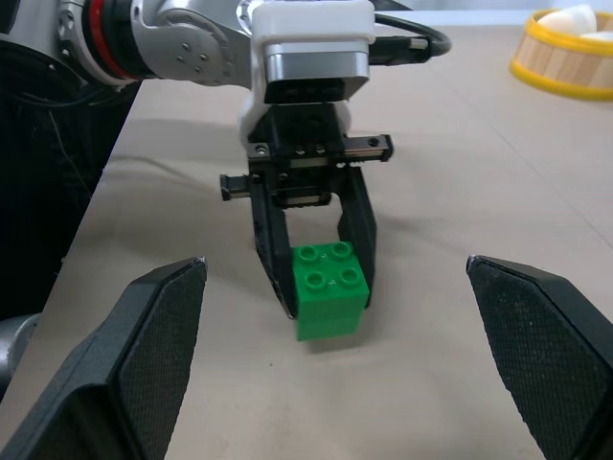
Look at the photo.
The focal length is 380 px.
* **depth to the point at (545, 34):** 0.461 metres
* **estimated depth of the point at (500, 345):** 0.087 metres
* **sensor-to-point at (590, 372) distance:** 0.061 metres
